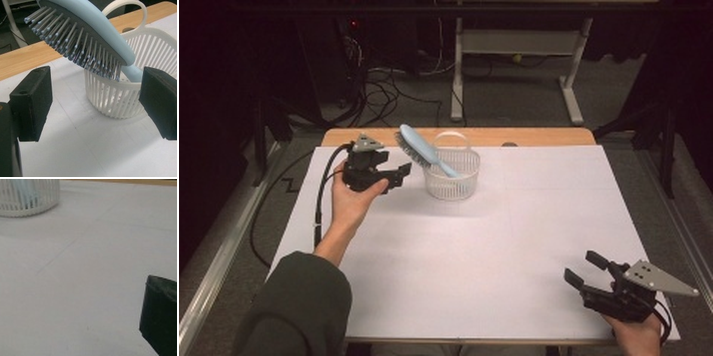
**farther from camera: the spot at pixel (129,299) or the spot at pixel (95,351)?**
the spot at pixel (129,299)

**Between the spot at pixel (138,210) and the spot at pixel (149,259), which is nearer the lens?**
the spot at pixel (149,259)

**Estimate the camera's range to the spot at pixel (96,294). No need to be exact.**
0.22 meters

